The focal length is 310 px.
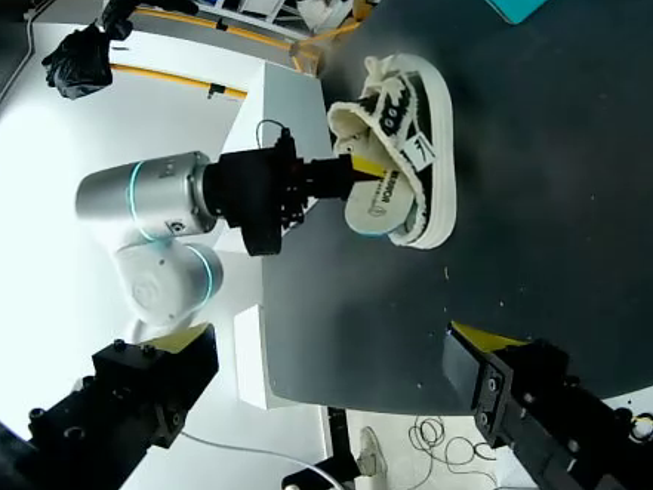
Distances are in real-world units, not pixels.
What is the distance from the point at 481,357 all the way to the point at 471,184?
266mm

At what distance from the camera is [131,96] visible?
1511 millimetres

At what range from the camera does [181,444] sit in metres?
1.265

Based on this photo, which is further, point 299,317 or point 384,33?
point 299,317

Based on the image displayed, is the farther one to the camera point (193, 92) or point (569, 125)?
point (193, 92)

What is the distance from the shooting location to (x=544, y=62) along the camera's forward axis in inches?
8.46

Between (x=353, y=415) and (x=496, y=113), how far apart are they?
180.8 cm

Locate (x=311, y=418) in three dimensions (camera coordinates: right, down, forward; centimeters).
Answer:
(-9.4, 105.6, 169.5)

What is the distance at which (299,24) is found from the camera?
2187 millimetres

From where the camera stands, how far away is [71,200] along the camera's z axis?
1256 millimetres

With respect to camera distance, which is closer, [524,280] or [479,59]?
[524,280]

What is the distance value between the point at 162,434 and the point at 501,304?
11.23 inches

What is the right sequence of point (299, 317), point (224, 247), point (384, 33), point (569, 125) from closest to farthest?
point (569, 125)
point (384, 33)
point (299, 317)
point (224, 247)

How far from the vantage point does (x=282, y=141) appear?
30.4 centimetres

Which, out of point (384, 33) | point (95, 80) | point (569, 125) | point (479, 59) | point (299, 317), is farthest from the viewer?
point (95, 80)

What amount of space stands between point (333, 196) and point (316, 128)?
28.1 centimetres

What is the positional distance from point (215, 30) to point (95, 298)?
195.2 centimetres

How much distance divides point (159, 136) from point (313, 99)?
1413 millimetres

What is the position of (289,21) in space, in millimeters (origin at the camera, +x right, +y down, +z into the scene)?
(-328, -1874, 2140)

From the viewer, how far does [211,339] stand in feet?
0.365

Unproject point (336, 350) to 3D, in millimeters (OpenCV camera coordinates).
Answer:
(16, 172, 493)

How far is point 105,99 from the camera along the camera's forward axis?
1429mm

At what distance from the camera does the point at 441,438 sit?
1.107m
